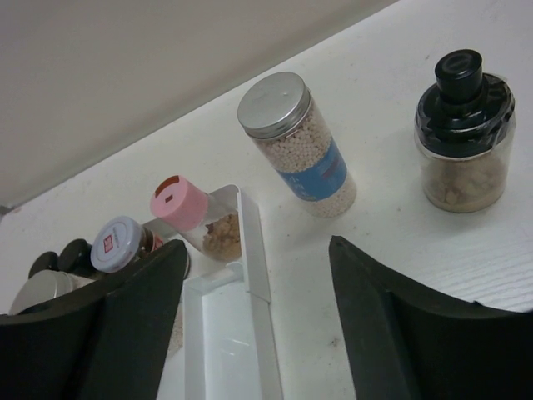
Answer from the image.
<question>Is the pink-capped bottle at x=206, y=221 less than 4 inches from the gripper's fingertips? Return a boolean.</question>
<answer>False</answer>
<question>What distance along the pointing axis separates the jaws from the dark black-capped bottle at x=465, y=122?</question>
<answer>3.5 inches</answer>
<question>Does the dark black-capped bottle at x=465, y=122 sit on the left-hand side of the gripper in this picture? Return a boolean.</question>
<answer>False</answer>
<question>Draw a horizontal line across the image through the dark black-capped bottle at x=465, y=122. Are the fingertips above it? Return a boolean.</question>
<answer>False</answer>
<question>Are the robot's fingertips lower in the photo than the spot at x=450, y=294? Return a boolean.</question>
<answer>False</answer>
